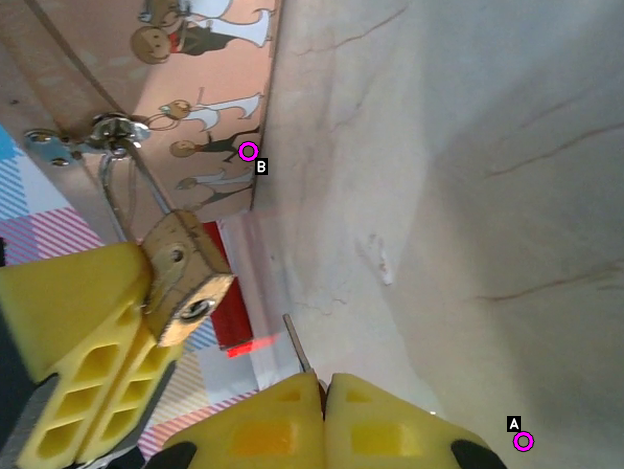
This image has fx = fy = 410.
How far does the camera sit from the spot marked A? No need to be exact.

6 cm.

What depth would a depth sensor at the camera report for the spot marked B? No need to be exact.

19 cm.

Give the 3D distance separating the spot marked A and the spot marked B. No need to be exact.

16 cm.

